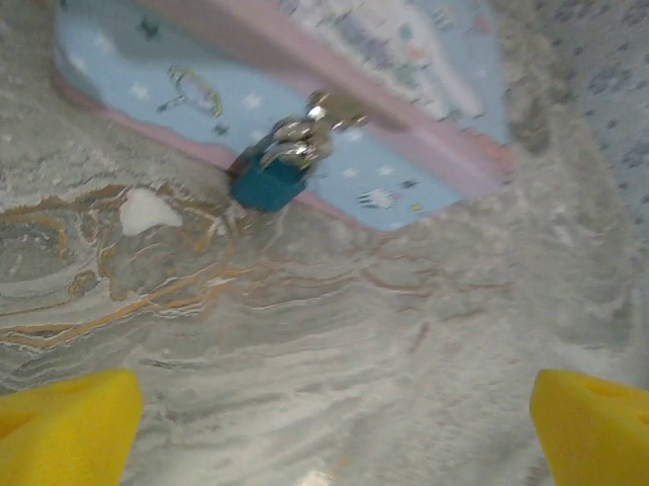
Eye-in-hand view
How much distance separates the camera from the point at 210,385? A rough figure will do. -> roughly 144 millimetres
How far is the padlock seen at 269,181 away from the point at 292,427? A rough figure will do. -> roughly 98 millimetres
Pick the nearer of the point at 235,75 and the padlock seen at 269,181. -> the point at 235,75
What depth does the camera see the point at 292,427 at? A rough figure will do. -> roughly 157 millimetres
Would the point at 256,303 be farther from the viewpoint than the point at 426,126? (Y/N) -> Y
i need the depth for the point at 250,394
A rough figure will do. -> roughly 151 millimetres
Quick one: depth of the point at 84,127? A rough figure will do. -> roughly 144 millimetres
